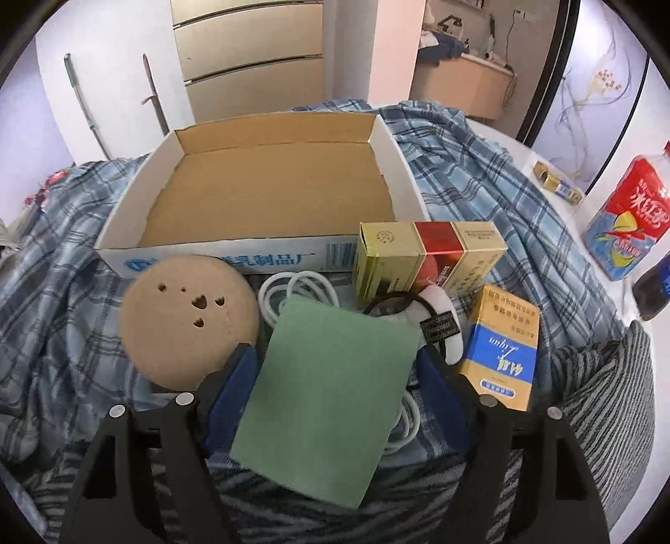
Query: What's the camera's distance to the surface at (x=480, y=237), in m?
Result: 0.129 metres
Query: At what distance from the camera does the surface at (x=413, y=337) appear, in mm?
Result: 109 millimetres
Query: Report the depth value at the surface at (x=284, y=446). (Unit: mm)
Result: 93 millimetres
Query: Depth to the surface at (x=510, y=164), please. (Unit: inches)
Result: 8.3 inches
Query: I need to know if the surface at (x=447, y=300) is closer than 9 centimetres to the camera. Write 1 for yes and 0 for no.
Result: 0
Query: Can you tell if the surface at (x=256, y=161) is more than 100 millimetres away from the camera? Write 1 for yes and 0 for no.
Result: 1
